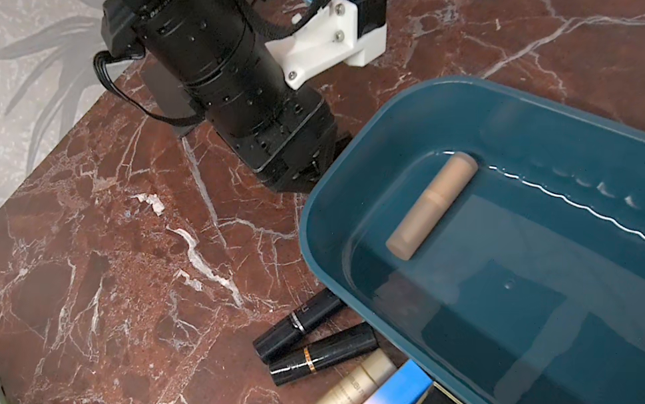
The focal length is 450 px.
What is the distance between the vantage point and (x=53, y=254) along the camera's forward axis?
0.47m

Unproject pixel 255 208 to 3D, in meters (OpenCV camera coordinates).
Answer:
(-0.065, 0.007, 0.416)

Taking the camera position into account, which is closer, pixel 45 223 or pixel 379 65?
pixel 379 65

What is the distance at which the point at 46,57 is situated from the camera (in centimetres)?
58.2

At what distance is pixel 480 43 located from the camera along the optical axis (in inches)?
17.11

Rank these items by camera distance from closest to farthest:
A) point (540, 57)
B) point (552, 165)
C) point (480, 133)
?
point (552, 165) < point (480, 133) < point (540, 57)

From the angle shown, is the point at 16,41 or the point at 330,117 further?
the point at 16,41

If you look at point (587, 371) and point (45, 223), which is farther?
point (45, 223)

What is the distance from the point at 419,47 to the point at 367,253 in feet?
0.67

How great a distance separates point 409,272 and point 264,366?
0.13 m

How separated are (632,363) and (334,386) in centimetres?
16.9

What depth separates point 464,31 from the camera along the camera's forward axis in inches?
17.55

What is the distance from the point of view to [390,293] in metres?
0.34

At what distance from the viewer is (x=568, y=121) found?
0.30 metres

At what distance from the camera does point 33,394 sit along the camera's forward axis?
38.2 centimetres

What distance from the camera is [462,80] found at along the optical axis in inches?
13.09

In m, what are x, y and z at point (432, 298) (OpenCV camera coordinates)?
(0.074, 0.064, 0.327)

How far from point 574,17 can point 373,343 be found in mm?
300

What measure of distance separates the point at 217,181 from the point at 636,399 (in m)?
0.35

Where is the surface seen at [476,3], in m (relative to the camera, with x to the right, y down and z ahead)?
(0.134, -0.165, 0.458)

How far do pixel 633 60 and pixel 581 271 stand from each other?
0.541 feet

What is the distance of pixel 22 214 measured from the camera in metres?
0.52

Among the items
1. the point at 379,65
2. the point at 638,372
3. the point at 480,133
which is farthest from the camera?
the point at 379,65
